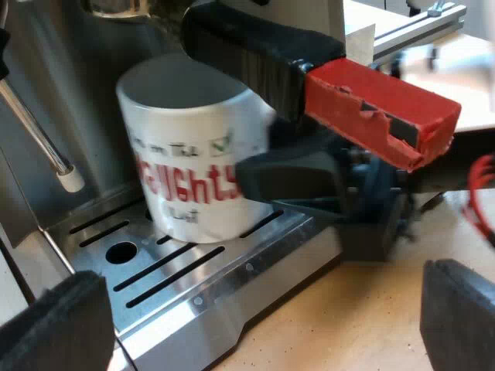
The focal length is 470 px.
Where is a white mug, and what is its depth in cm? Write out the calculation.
Position in the image: (193, 148)
Opposite edges: (136, 163), (270, 127)
Size in the image = √((270 - 136)² + (163 - 127)²) = 139 px
Physical size ≈ 8.0 cm
Depth = focal length × physical size / size in the image = 470 × 8.0 / 139 = 27.1 cm
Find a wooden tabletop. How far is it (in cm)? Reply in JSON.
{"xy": [363, 318], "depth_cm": 30.8}
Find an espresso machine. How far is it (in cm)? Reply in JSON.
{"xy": [69, 69], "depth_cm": 27.6}
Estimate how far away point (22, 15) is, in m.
0.247
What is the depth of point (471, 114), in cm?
21.1
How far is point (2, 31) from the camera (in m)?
0.239
